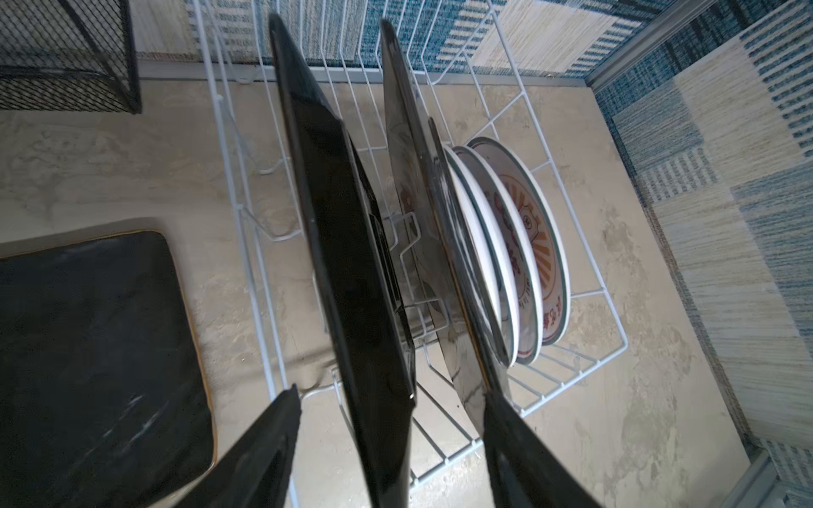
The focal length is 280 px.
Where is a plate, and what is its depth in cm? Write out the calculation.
Location: (515, 175)
Opposite edges: (496, 141), (565, 329)
Span in pixels = sqrt((565 - 496)^2 + (329 - 141)^2) = 200 px
Actual span: about 14.4 cm
Depth = focal length * actual span / span in pixels = 280 * 14.4 / 200 = 20.2 cm
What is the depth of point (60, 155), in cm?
26.4
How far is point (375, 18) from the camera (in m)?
0.36
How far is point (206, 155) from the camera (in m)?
0.31
